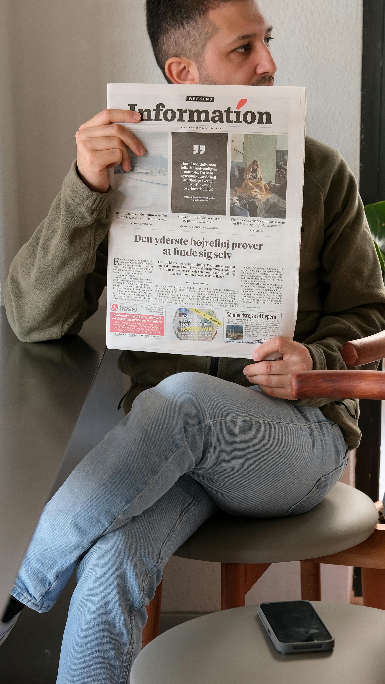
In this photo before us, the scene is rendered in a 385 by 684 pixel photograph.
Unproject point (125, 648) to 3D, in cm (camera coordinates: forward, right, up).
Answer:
(82, -8, -36)

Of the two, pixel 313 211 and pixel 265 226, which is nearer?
pixel 265 226

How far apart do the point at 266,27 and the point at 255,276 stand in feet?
1.51

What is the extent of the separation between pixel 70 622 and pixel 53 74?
118 cm

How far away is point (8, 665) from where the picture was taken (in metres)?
1.56

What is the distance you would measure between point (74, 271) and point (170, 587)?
95 cm

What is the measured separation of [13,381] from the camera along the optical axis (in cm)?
94

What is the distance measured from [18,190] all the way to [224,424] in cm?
92

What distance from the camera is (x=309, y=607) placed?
767 millimetres

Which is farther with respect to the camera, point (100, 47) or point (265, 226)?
point (100, 47)

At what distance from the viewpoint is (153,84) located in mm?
969

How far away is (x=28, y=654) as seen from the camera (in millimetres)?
1563

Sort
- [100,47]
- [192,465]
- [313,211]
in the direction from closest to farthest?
[192,465]
[313,211]
[100,47]

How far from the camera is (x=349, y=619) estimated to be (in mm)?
762

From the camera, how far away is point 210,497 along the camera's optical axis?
3.36ft

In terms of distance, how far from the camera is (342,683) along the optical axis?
2.14 ft

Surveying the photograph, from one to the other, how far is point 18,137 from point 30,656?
3.81ft

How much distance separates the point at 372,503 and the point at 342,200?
0.52 meters

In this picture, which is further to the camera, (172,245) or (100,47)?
(100,47)

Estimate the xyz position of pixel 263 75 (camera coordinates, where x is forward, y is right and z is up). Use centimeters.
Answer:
(116, 12, 44)

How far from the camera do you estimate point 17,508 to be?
0.55 meters

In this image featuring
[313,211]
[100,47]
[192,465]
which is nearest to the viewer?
[192,465]

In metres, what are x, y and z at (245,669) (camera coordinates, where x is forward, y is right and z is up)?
(0.67, 0.05, -0.31)
